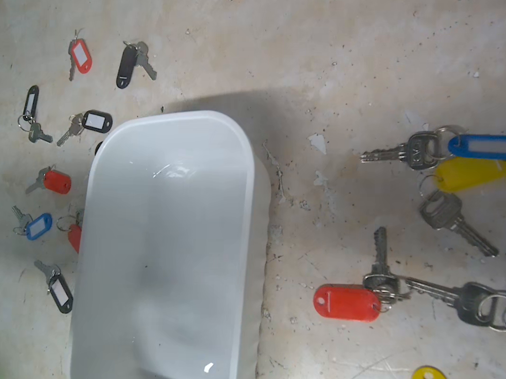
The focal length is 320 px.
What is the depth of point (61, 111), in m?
0.415
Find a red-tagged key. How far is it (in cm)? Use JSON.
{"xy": [342, 301], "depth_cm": 23.9}
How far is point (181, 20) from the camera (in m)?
0.339
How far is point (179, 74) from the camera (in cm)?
33.2
